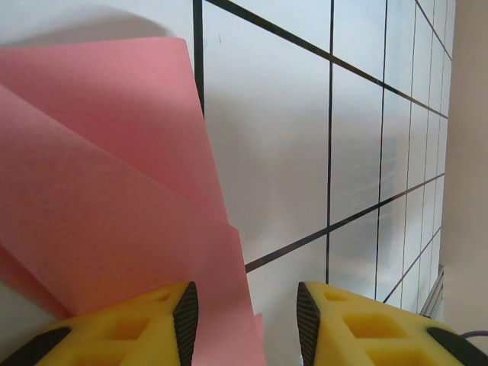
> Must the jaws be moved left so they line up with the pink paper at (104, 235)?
Yep.
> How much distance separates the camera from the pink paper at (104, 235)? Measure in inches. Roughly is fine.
3
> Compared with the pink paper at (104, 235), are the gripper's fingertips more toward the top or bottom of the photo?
Bottom.
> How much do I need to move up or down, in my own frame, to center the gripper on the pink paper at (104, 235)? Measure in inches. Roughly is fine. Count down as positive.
-1
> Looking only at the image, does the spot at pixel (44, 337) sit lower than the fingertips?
Yep.
